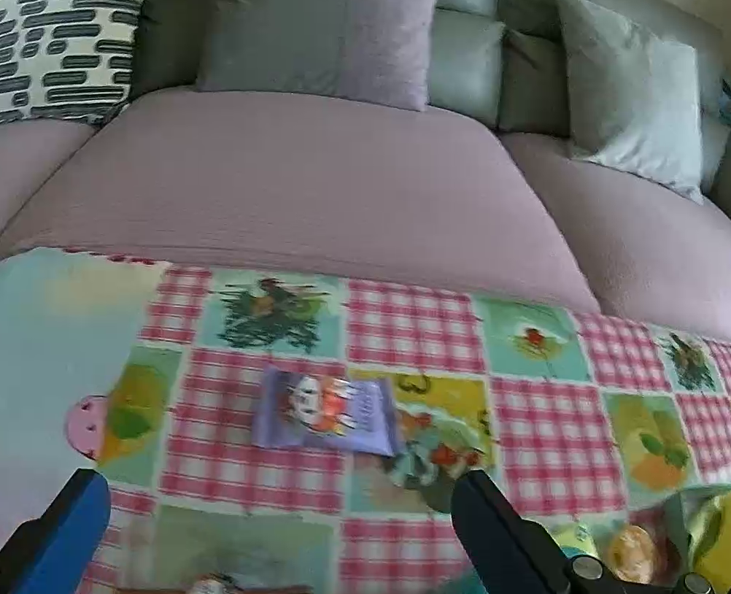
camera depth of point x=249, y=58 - 68.6 cm
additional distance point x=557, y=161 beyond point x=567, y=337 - 37.0 cm
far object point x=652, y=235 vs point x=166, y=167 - point x=652, y=235
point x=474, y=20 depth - 83.0 cm
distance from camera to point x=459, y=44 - 82.4 cm
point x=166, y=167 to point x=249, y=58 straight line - 30.1 cm
